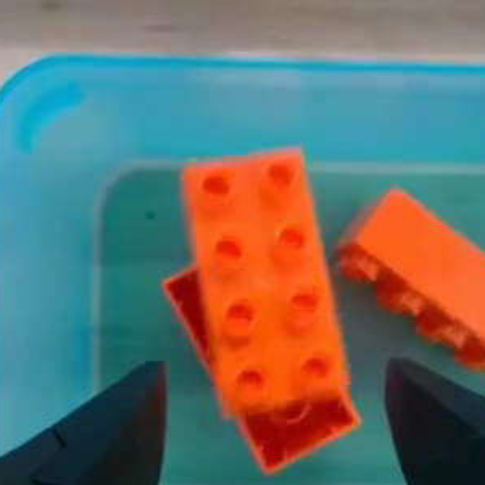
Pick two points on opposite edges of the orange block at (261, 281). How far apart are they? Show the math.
Real size ≈ 2.9 cm
Edges: (201, 291), (325, 271)
Size in pixels = √((325 - 201)² + (291 - 271)²) = 126 px
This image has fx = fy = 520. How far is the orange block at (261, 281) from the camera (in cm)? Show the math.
Depth = focal length × real size / size in pixels = 520 × 2.9 / 126 = 12.0 cm
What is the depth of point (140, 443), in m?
0.085
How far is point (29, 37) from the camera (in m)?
0.177
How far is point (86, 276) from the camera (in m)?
0.175
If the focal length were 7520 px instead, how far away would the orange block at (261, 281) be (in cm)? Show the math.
Depth = focal length × real size / size in pixels = 7520 × 2.9 / 126 = 173.1 cm
